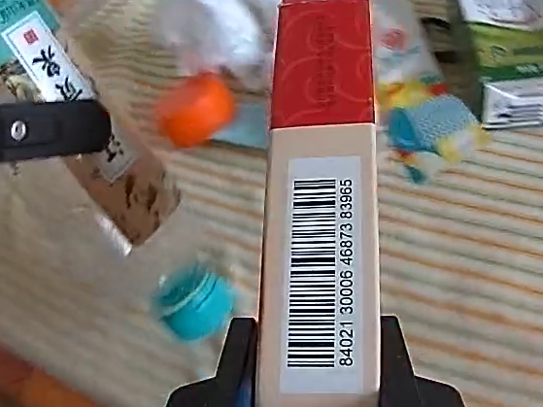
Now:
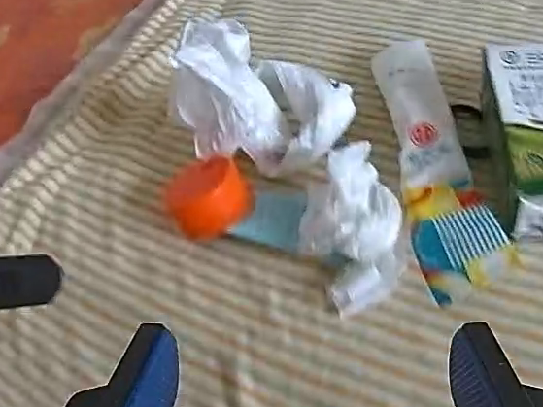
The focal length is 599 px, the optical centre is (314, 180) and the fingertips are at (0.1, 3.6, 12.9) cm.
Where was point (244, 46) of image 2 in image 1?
out of view
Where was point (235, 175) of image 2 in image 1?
[219, 87]
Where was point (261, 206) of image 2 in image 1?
[244, 114]
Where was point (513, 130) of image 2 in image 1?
[476, 27]
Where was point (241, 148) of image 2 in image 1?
[224, 64]
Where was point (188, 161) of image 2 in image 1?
[174, 82]
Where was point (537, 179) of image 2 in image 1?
[501, 66]
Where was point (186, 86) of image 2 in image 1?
[169, 6]
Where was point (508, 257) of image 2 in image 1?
[478, 137]
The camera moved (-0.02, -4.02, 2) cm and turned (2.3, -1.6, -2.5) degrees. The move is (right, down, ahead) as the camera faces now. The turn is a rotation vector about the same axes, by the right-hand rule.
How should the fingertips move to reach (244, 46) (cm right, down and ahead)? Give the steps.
In image 1: out of view, so can't triangulate
Estimated depth ≈ 31.3 cm
Right of the camera ≈ -3.7 cm
Down from the camera ≈ -7.2 cm
Offset = (right, down, depth) - fingertips = (-3.7, -7.2, 31.3) - (0.1, 3.6, 12.9) = (-3.8, -10.8, 18.4) cm
Between the fingers? no
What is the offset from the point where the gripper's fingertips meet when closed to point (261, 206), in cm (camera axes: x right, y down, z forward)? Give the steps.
In image 1: (244, 114)
Lens distortion: small
Without the rotation = (244, 114) rotated by (-2.3, 1.6, 2.5) degrees = (264, 136)
Shift in y = 136 - 206 = -70 px
Pixels from centre = 136 - 180 = -44 px
Depth = (focal length × move down - pixels from centre × move ahead) / shift = (599 × (-4.02) - (-44) × 2) / (-70) = (-2407.98 - (-88)) / (-70) = -2319.98 / (-70) = 33.1 cm
Right of the camera = (x - centre x) × depth / focal length = (261 - 314) × 33.1 / 599 = -2.9 cm
Down from the camera = (y - centre y) × depth / focal length = (206 - 180) × 33.1 / 599 = 1.4 cm
Offset = (right, down, depth) - fingertips = (-2.9, 1.4, 33.1) - (0.1, 3.6, 12.9) = (-3.0, -2.2, 20.2) cm
Between the fingers? no
